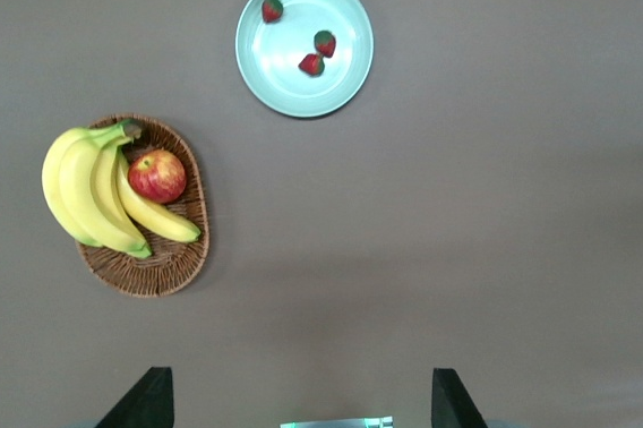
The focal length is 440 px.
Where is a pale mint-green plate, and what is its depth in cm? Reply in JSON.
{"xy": [272, 49], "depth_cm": 64.6}
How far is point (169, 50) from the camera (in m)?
0.649
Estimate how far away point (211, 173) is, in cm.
68.1
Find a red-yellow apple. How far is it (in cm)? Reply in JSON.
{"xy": [155, 176], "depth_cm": 60.8}
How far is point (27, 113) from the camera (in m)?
0.659
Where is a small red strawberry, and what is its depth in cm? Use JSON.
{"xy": [324, 40], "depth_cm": 62.2}
